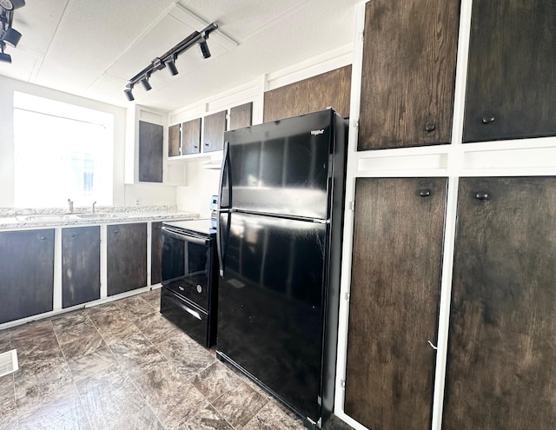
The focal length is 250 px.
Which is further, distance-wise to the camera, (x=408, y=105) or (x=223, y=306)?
(x=223, y=306)

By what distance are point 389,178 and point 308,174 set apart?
42 cm

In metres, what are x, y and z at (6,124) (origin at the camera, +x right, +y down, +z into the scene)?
(-2.88, -0.96, 2.69)

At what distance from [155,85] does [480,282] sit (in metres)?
3.12

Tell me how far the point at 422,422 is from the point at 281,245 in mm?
1097

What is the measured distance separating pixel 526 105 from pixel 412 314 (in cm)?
98

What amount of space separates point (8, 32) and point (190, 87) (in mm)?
1355

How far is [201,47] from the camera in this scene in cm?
167

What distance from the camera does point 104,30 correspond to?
1766 mm

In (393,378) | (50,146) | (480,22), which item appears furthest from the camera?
(50,146)

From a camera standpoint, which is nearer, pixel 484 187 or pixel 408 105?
pixel 484 187

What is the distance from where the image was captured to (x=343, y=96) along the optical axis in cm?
173

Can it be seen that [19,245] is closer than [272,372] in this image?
No

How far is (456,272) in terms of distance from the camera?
3.66ft

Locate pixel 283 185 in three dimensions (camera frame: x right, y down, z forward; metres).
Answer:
(0.03, -0.18, 1.52)

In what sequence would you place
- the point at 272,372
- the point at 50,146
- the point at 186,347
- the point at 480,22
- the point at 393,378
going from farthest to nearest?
1. the point at 50,146
2. the point at 186,347
3. the point at 272,372
4. the point at 393,378
5. the point at 480,22

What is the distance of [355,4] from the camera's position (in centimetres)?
143

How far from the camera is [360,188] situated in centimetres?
140

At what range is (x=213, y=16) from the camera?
1.59 meters

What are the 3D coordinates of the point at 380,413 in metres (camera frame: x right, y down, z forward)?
(0.55, 1.06, 1.35)

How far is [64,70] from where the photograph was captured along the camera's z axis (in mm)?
2410

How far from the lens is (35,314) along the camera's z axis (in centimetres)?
250

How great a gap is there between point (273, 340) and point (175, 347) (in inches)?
42.2
